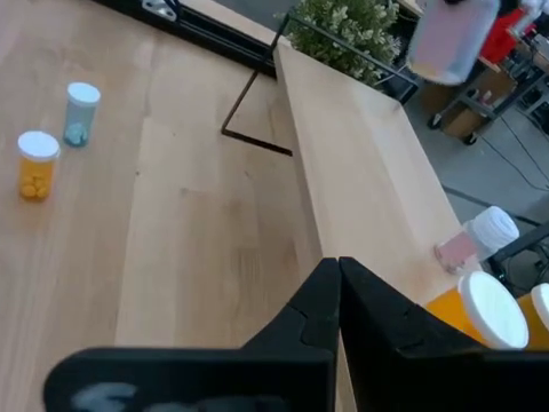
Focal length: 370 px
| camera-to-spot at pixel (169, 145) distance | 0.45m |
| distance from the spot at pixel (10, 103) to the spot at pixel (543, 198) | 4.72m |
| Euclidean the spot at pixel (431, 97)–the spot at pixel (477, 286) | 3.83m |
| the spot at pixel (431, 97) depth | 3.56m |
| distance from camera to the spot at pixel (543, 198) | 3.84m |
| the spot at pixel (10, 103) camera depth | 0.38m |
